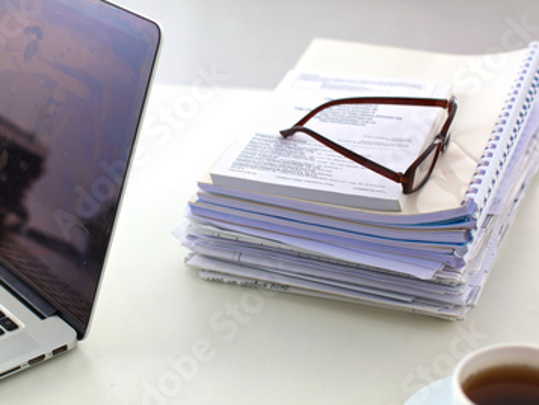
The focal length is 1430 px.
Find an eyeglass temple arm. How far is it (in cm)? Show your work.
Pixel: (376, 102)
Endpoints: (296, 123), (452, 100)
Span in pixels = sqrt((452 - 296)**2 + (123 - 100)**2) = 158 px
Actual span ~ 13.1 cm
Distance from the camera = focal length * actual span / span in pixels = 1430 * 13.1 / 158 = 118.6 cm
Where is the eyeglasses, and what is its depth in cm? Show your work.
Pixel: (418, 163)
Endpoints: (281, 130), (446, 147)
Span in pixels = sqrt((446 - 281)**2 + (147 - 130)**2) = 166 px
Actual span ~ 12.8 cm
Distance from the camera = focal length * actual span / span in pixels = 1430 * 12.8 / 166 = 110.3 cm
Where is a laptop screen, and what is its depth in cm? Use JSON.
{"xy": [23, 118], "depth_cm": 116.9}
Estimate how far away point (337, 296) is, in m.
1.123
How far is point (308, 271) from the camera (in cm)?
112.7
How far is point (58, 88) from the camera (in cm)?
113.7
